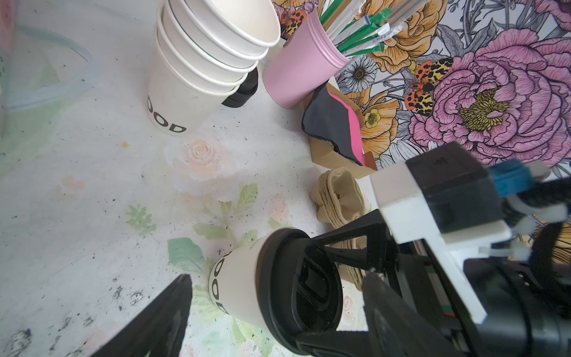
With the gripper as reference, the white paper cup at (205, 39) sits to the left.
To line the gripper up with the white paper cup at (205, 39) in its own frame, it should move 58mm left and 105mm up.
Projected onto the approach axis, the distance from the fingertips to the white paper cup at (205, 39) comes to 123mm.
